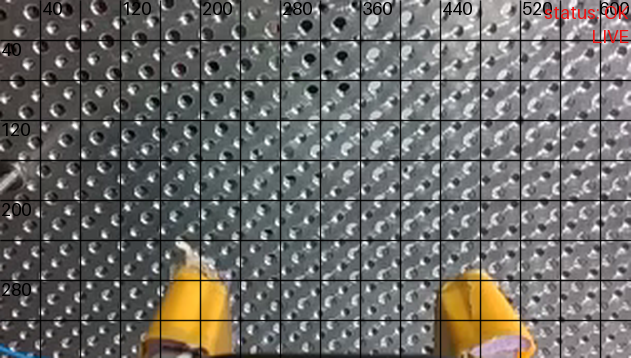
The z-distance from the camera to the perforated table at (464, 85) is 391 mm.
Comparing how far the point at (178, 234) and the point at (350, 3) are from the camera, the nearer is the point at (350, 3).
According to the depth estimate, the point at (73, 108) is 397 mm from the camera.
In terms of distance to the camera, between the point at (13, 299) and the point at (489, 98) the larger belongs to the point at (13, 299).
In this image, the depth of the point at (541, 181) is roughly 417 mm.
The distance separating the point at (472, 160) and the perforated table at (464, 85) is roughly 52 mm.
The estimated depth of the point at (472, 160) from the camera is 411 mm.
